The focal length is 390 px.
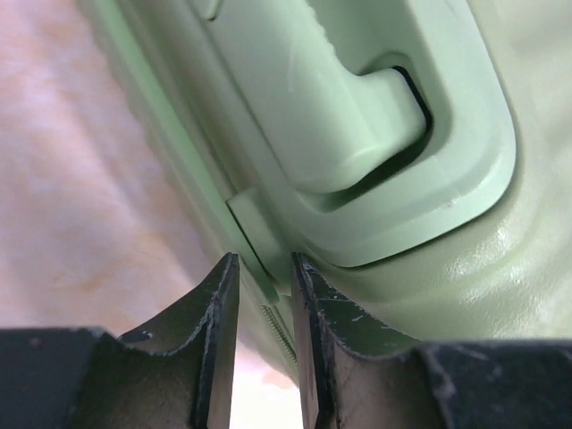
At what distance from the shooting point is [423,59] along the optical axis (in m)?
0.114

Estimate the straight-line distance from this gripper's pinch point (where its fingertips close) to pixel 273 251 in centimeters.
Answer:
0.6

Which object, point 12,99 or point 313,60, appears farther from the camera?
point 12,99

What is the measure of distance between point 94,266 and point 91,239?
0.84 inches

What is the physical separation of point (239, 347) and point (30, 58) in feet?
0.945

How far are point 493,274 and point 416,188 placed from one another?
0.144 feet

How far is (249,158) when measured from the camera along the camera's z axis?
5.49 inches

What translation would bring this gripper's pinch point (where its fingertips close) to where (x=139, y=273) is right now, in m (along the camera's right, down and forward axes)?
(-0.107, 0.027, 0.148)

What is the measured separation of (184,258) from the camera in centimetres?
31.2

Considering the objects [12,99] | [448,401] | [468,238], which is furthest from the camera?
[12,99]

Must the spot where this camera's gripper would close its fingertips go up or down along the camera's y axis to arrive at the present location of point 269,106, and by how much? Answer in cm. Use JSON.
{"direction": "up", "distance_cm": 5.2}

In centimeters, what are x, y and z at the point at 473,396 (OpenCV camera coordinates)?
(1.5, 1.5, 3.1)

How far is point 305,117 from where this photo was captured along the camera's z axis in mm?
115

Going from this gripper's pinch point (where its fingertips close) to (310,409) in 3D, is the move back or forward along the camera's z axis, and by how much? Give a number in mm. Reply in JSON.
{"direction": "back", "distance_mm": 47}

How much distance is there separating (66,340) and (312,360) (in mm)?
71

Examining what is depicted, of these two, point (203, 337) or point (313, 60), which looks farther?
point (313, 60)

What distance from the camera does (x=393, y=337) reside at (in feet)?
0.254

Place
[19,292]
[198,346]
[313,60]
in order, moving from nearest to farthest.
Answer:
1. [198,346]
2. [313,60]
3. [19,292]

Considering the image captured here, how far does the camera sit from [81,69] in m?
0.311

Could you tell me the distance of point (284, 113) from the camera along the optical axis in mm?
117

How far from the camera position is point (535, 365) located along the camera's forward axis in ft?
0.108

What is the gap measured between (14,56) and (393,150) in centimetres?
32.2

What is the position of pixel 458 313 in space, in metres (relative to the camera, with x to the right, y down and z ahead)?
(0.059, 0.034, 0.136)

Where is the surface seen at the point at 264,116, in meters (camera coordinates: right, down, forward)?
(-0.007, -0.031, 0.121)

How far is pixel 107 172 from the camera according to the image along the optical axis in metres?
0.302
